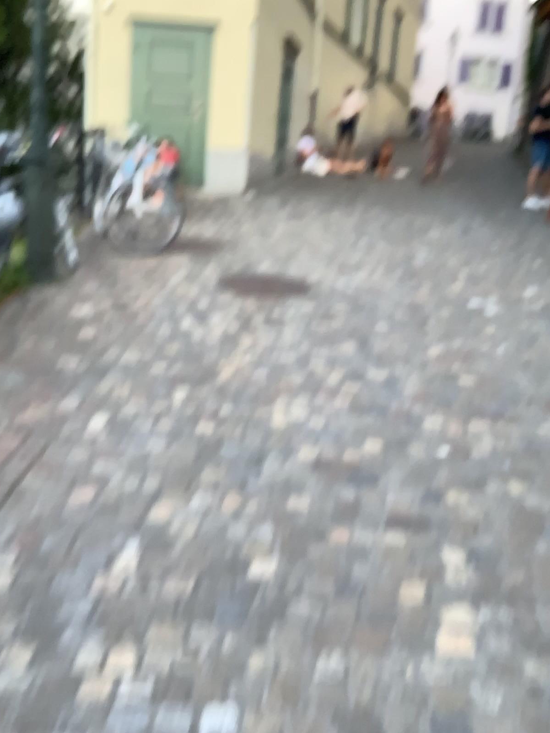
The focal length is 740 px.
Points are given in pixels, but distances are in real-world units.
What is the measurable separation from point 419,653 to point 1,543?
1320 mm

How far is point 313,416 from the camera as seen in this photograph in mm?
3491

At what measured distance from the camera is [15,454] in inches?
116

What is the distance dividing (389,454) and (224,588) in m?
1.19

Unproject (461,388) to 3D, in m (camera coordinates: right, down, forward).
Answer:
(1.01, 0.12, 4.02)

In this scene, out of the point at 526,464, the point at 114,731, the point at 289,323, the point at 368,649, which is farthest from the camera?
the point at 289,323

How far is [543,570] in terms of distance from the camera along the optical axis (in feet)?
7.74

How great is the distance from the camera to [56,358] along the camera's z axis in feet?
13.2

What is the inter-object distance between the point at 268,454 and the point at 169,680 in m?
1.34

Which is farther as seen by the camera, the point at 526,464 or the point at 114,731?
the point at 526,464

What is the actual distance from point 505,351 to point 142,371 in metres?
2.34

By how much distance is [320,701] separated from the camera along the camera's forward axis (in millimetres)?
1772

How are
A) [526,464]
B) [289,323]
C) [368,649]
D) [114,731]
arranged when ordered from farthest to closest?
1. [289,323]
2. [526,464]
3. [368,649]
4. [114,731]

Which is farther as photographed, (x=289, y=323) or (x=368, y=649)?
(x=289, y=323)

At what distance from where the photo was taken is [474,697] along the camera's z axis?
1806 mm

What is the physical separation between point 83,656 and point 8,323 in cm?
307

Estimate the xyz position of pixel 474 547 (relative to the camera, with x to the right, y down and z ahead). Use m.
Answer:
(0.67, 0.60, 2.48)

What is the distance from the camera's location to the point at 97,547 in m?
2.35

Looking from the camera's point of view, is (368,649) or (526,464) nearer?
(368,649)

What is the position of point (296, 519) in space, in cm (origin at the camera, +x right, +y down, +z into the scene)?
(8, 53, 258)

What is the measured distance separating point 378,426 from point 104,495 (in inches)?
53.1

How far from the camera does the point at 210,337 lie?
4541 millimetres

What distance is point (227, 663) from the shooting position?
1.89 meters
